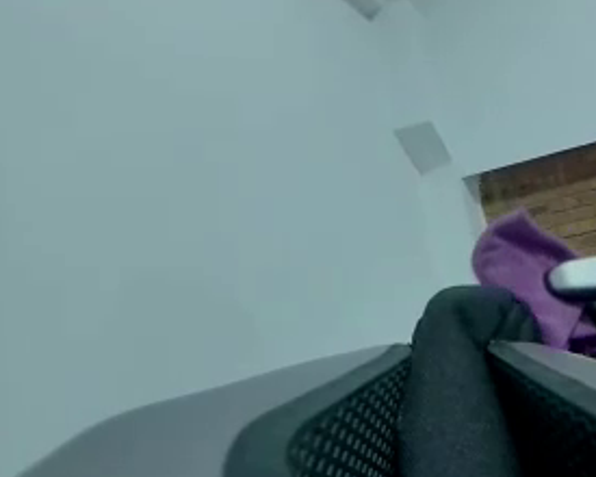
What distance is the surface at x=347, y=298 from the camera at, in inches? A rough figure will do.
Roughly 30 in.
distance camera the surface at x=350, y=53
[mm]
I'd estimate 944 mm.
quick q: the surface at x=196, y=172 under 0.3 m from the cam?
No
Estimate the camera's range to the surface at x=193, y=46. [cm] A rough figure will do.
The depth is 54 cm.
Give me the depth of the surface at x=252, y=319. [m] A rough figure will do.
The surface at x=252, y=319 sits about 0.57 m away.
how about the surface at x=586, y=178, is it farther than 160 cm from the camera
No
